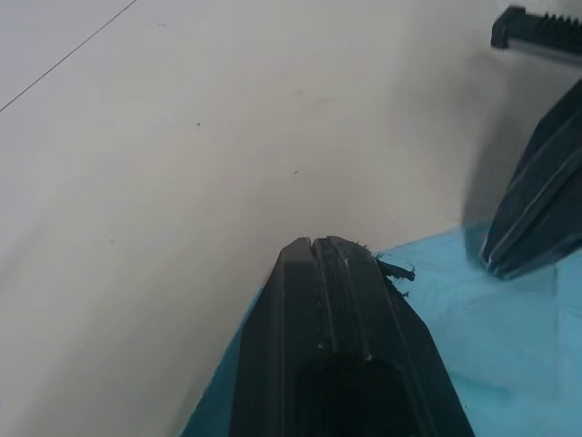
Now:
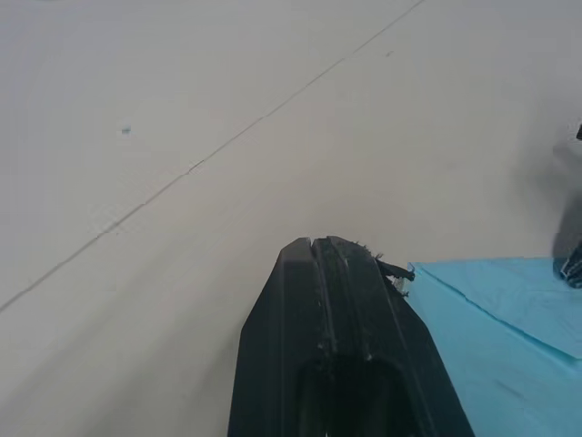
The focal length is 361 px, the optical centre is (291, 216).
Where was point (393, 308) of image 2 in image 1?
on the gripper
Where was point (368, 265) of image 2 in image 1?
on the gripper
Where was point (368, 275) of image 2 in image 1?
on the gripper
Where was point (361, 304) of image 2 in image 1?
on the gripper
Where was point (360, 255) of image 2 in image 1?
on the gripper
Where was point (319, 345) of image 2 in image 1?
on the gripper
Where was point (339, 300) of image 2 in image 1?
on the gripper
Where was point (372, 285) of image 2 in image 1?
on the gripper
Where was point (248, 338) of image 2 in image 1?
on the gripper
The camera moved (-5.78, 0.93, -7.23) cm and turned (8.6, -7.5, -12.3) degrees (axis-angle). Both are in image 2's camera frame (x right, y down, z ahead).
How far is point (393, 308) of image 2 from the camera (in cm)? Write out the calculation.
Same point in image 1: it moves with the camera, so can't triangulate
Depth ~ 6.4 cm
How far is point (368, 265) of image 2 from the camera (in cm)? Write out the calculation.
Same point in image 1: it moves with the camera, so can't triangulate
Depth ~ 7.2 cm
